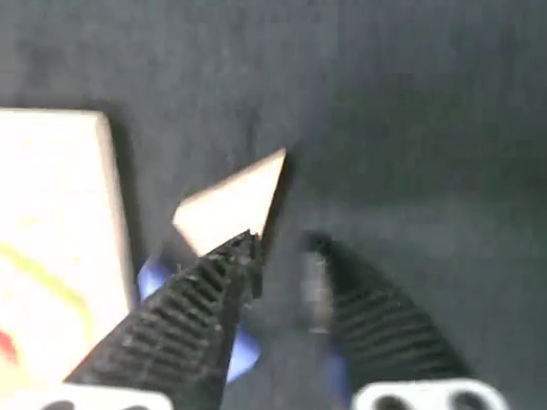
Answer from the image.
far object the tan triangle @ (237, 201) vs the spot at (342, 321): the tan triangle @ (237, 201)
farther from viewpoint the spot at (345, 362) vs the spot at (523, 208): the spot at (523, 208)
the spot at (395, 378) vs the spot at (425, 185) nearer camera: the spot at (395, 378)
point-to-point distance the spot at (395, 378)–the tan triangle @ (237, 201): 2.8 inches
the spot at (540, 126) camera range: 4.7 inches
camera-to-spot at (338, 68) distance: 4.6 inches
